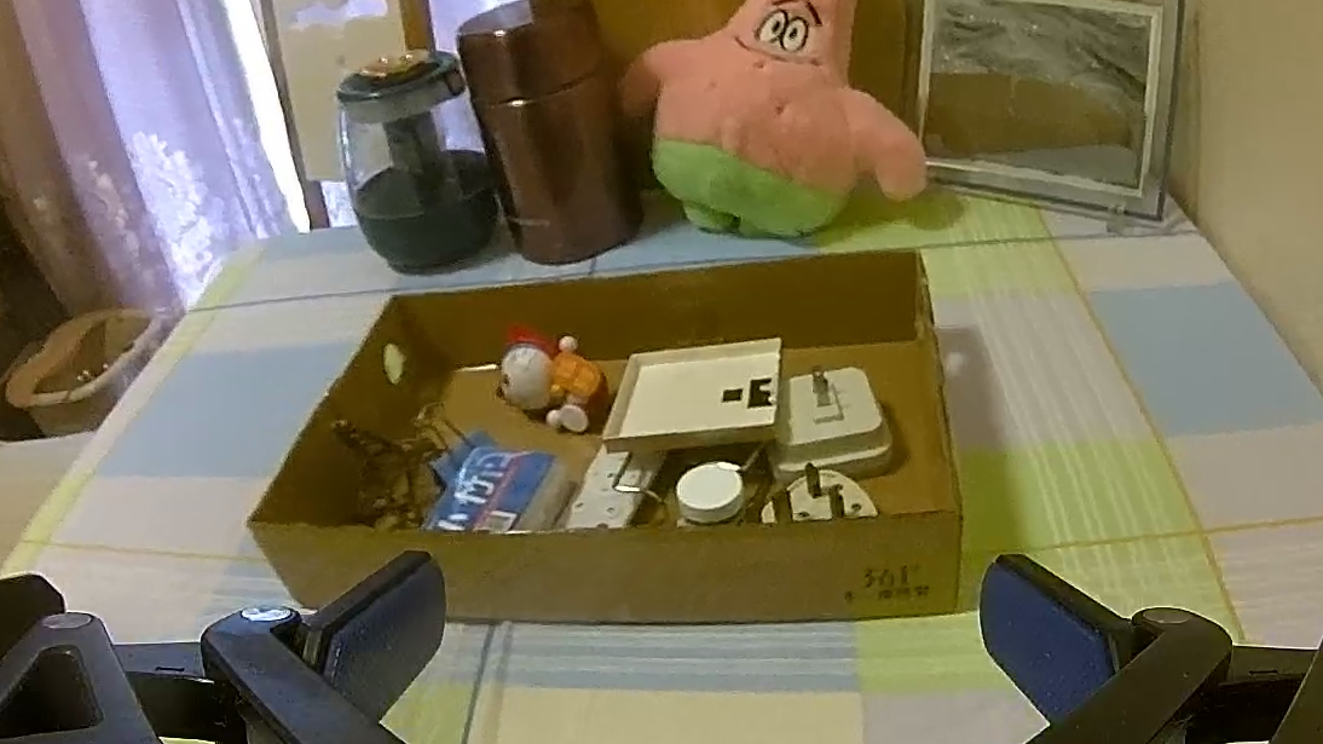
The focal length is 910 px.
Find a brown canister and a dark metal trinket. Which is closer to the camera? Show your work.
Brown canister: pixel (559, 128), depth: about 64.8 cm
Dark metal trinket: pixel (377, 465), depth: about 51.0 cm
Depths: 51.0 < 64.8
Closer: dark metal trinket
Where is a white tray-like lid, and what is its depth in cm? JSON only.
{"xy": [695, 402], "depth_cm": 48.6}
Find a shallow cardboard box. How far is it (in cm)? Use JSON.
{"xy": [593, 572], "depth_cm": 38.1}
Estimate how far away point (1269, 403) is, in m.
0.448
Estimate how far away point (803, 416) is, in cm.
46.1
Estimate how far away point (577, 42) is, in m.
0.628
